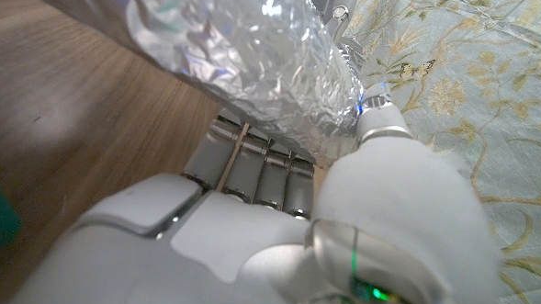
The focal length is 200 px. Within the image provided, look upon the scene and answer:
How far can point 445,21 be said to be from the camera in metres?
0.533

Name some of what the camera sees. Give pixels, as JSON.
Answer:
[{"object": "foil", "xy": [251, 49]}]

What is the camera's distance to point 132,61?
261 mm

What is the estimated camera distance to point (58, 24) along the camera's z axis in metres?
0.214

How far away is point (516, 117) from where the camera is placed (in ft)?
1.157

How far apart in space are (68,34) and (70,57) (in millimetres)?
29

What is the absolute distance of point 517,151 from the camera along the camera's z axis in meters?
0.336

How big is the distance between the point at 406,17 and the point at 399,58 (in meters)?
0.154

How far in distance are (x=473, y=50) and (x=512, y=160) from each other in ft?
0.857

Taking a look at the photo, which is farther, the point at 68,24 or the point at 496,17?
the point at 496,17

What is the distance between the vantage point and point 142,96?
9.66 inches

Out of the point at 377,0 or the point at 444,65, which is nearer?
the point at 444,65

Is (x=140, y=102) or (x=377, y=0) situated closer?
(x=140, y=102)

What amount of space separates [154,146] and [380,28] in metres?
0.815

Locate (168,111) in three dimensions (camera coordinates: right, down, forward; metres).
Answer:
(-0.126, -0.046, 0.264)

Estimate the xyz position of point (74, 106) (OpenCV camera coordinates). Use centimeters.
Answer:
(-16.8, -3.6, 18.7)

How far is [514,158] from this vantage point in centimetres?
33.5

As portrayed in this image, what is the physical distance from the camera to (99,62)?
226 millimetres
